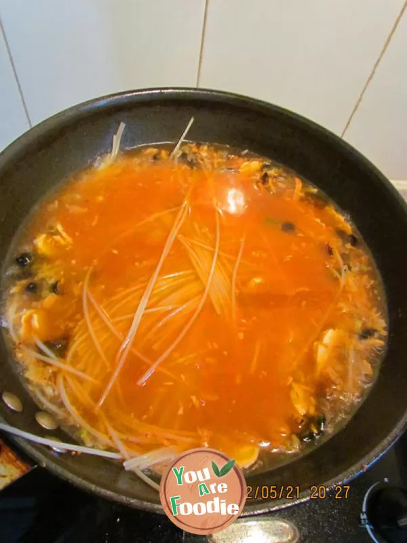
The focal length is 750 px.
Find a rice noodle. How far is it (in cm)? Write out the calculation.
Position in the image: (144, 302)
Edge pixels: (99, 406), (186, 200)
Span in the image = sqrt((186 - 99)^2 + (406 - 200)^2) = 224 px
Actual span ≈ 13.0 cm
Distance = focal length * actual span / span in the image = 750 * 13.0 / 224 = 43.5 cm
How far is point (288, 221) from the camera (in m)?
0.499
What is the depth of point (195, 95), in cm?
49.6
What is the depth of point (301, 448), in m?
0.414
